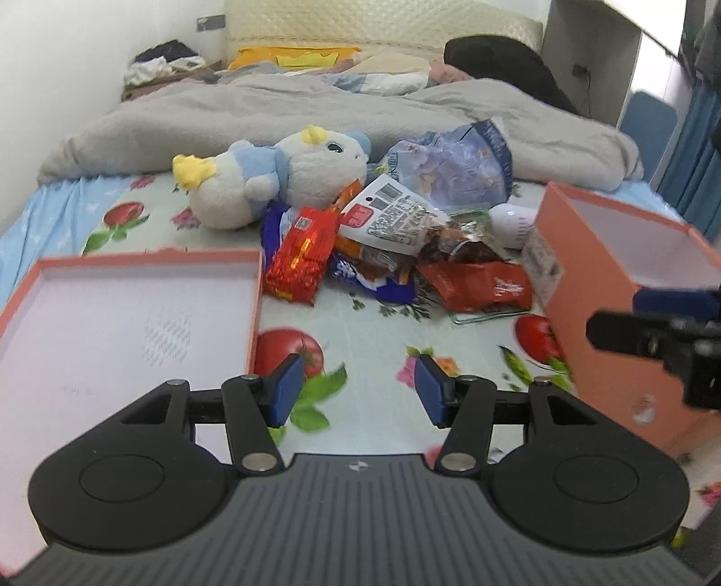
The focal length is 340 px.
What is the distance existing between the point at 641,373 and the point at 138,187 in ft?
2.274

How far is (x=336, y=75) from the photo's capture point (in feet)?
2.774

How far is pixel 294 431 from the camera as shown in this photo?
0.224m

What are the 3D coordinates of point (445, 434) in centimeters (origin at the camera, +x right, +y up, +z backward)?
(6.5, -11.5, -23.2)

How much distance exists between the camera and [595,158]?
2.053 feet

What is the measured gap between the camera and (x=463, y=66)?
105.6cm

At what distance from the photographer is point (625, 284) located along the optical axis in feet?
0.695

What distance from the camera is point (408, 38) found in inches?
57.90

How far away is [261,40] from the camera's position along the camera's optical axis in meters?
1.412

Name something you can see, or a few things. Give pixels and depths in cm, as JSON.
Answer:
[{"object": "white bottle", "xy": [512, 226], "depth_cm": 39.4}, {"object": "red foil pack", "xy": [300, 255], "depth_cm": 32.6}, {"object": "grey duvet", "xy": [316, 117], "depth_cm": 53.3}, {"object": "white pack", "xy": [392, 217], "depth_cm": 35.3}, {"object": "empty orange lid", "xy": [135, 266], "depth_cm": 31.2}, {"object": "dark red pack", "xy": [478, 284], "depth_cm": 32.8}]

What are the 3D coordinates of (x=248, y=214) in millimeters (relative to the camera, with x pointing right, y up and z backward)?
(-127, 78, -362)

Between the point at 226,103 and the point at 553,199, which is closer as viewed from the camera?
the point at 553,199

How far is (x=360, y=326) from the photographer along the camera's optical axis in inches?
12.17

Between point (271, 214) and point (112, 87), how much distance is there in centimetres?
157.4

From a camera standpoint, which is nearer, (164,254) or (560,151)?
(164,254)

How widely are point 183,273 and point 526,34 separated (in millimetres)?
2195

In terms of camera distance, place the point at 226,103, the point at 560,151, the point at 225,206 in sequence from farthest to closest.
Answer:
the point at 560,151
the point at 226,103
the point at 225,206

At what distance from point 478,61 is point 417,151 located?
0.925 m
